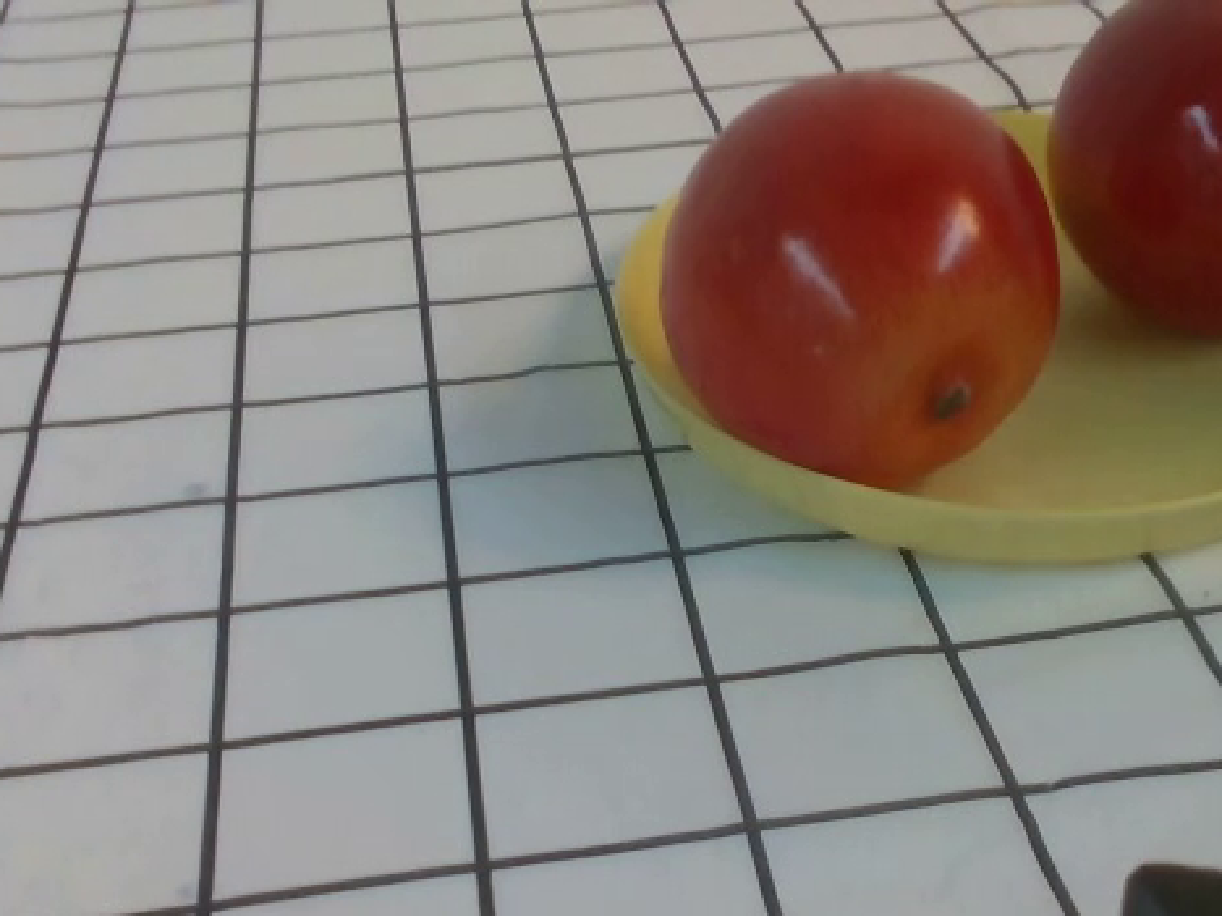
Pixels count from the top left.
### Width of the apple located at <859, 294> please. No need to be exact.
roughly 0.08 m

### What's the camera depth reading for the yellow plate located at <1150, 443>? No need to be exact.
roughly 0.34 m

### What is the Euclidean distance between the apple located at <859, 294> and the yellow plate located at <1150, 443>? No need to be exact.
roughly 0.09 m

